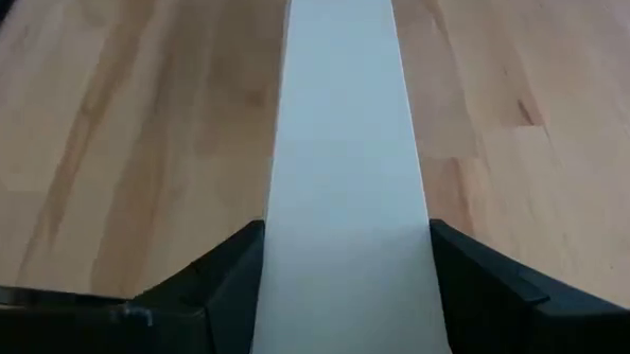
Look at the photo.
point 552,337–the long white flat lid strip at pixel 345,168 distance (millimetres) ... 66
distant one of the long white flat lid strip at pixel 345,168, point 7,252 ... point 7,252
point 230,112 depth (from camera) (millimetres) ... 228
